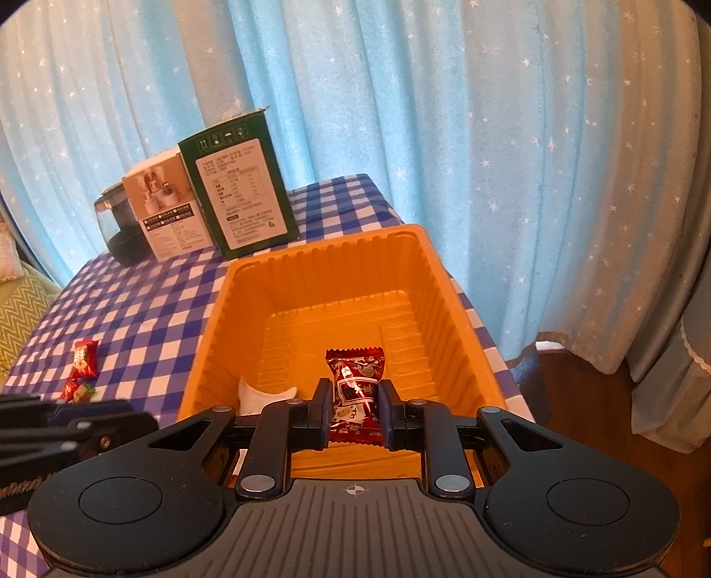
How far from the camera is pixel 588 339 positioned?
980 millimetres

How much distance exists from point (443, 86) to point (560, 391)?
1028mm

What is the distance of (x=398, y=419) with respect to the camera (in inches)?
3.83

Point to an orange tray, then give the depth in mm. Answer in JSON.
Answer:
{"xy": [222, 311], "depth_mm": 294}

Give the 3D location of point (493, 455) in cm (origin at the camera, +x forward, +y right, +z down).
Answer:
(7.1, 3.4, 3.6)

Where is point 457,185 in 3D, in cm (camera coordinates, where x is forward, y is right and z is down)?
(72.0, 24.0, -28.7)

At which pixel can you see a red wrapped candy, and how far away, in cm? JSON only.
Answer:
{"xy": [356, 383], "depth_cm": 14.0}

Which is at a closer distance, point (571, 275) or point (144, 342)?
point (144, 342)

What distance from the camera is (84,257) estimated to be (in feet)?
3.325

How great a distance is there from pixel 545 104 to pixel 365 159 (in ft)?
1.422

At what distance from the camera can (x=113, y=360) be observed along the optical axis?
0.364 metres

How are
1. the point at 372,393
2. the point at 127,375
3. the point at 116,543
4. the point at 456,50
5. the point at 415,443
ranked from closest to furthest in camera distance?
the point at 116,543 → the point at 415,443 → the point at 372,393 → the point at 127,375 → the point at 456,50

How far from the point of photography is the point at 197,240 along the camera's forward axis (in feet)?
1.785

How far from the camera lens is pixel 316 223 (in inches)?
20.79

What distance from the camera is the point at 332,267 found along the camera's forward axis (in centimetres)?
35.2

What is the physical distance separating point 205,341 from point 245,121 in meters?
0.296

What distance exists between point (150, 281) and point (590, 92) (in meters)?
1.010

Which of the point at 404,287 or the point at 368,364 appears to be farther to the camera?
the point at 404,287

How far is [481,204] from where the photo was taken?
0.735 meters
